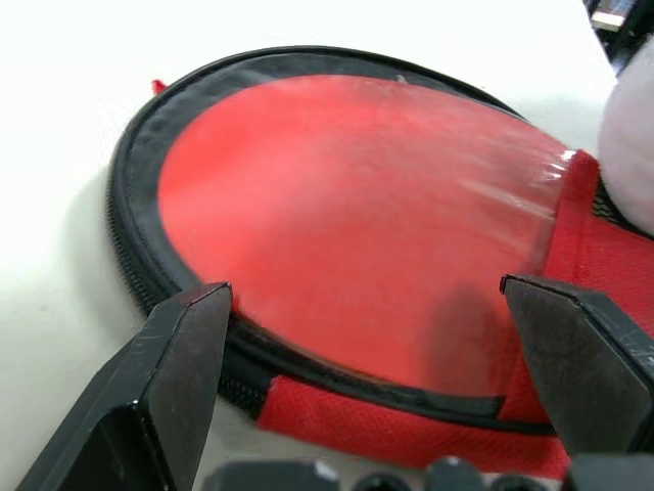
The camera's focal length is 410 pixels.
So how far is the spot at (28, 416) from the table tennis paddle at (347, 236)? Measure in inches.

3.6 in.

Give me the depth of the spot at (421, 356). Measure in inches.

3.9 in.

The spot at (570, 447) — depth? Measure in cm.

7.5 cm.

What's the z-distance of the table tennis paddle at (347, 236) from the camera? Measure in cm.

12.6 cm.

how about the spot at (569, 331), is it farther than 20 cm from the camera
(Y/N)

N.

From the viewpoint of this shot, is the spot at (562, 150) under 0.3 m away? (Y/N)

Y.

